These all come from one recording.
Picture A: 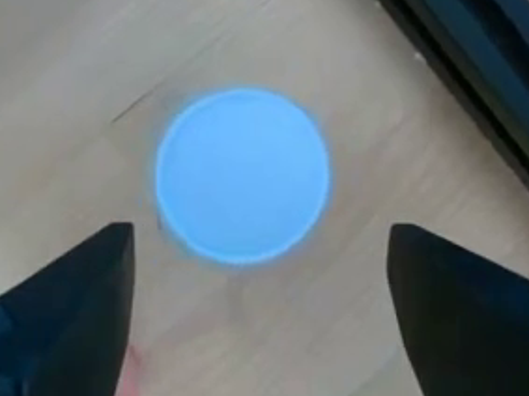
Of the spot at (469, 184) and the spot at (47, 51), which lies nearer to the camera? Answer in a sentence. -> Measured from the camera, the closer of the spot at (469, 184) and the spot at (47, 51) is the spot at (47, 51).
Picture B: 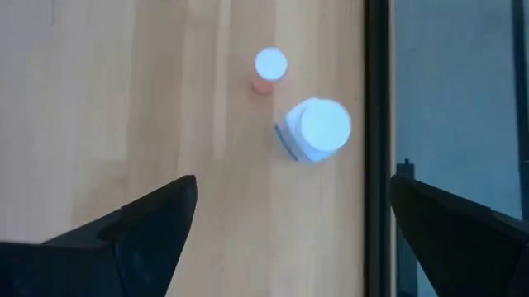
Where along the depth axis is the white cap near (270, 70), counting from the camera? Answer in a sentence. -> The camera is separated from the white cap near (270, 70) by 8.6 inches.
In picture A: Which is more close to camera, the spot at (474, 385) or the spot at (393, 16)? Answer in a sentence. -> Of the two, the spot at (474, 385) and the spot at (393, 16), the one nearest the camera is the spot at (474, 385).
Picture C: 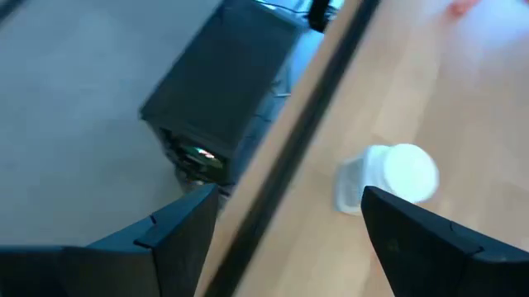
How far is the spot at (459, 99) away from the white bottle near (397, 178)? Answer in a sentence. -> The estimated distance from the white bottle near (397, 178) to the spot at (459, 99) is 8.2 inches.
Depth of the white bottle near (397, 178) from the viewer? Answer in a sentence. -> The white bottle near (397, 178) is at a depth of 6.7 inches.
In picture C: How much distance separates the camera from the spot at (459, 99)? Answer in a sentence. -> The scene depth at the spot at (459, 99) is 12.0 inches.
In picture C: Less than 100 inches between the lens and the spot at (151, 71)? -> Yes.
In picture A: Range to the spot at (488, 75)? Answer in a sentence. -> The camera is separated from the spot at (488, 75) by 5.3 inches.
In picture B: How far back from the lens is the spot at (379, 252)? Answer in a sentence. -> From where the picture was taken, the spot at (379, 252) is about 10.7 inches away.
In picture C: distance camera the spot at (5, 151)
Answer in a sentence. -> The spot at (5, 151) has a depth from the camera of 37.2 inches.
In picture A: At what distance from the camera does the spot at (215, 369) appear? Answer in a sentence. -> Looking through the camera, the spot at (215, 369) is about 6.3 inches away.
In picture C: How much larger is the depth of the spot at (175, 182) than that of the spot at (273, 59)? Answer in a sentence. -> The extra depth of the spot at (175, 182) over the spot at (273, 59) is 12.8 inches.
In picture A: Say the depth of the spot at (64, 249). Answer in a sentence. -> The spot at (64, 249) is at a depth of 5.8 inches.
